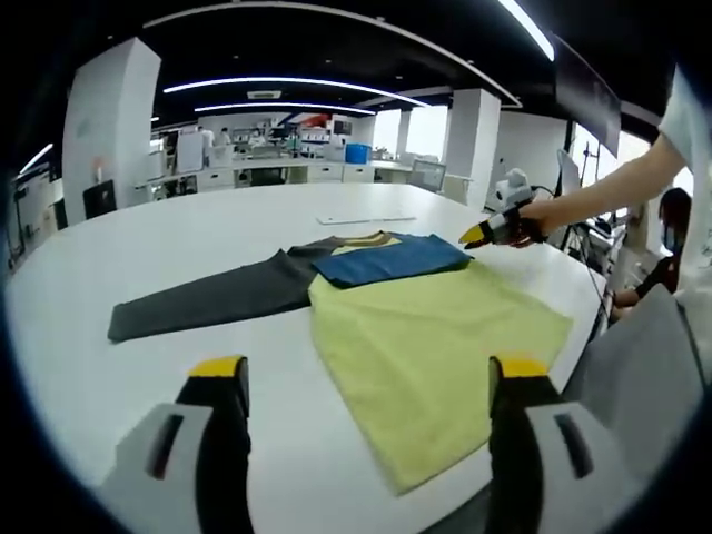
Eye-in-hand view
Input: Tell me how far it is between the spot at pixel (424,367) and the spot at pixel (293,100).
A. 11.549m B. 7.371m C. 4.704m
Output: B
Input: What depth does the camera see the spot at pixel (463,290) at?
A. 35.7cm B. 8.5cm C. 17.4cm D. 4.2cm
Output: A
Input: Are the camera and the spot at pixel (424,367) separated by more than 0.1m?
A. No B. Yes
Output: B
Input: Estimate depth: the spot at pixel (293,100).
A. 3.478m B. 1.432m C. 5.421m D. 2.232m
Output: C
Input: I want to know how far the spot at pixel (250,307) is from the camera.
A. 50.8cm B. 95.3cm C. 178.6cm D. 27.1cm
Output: D
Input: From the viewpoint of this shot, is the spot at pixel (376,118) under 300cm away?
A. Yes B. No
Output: B
